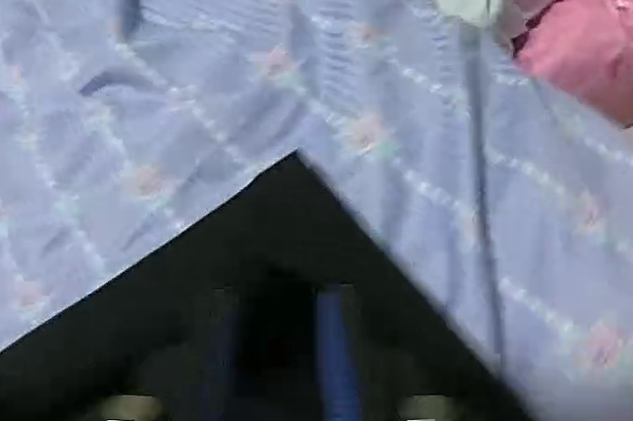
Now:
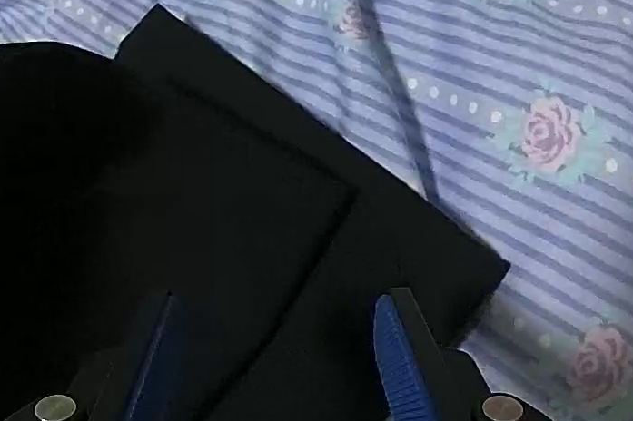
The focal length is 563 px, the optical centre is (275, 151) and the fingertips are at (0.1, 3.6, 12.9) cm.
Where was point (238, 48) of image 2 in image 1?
[367, 214]
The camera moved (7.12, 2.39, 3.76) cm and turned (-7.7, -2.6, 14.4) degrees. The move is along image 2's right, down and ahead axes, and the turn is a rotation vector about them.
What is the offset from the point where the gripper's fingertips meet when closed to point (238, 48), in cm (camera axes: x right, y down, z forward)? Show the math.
In image 1: (367, 214)
Lens distortion: small
With the camera's turn undone = (367, 214) rotated by (7.7, 2.6, -14.4) degrees = (396, 111)
Parallax in x = 396 - 238 = 158 px
Pixels from centre = 396 - 275 = 121 px
Depth = (focal length * move right - pixels from centre * move ahead) / parallax = (563 * 7.12 - 121 * 3.76) / 158 = (4008.56 - 454.96) / 158 = 3553.6 / 158 = 22.5 cm
Right of the camera = (x - centre x) * depth / focal length = (238 - 275) * 22.5 / 563 = -1.5 cm
Down from the camera = (y - centre y) * depth / focal length = (48 - 151) * 22.5 / 563 = -4.1 cm
Offset = (right, down, depth) - fingertips = (-1.5, -4.1, 22.5) - (0.1, 3.6, 12.9) = (-1.6, -7.7, 9.6) cm
Between the fingers? no
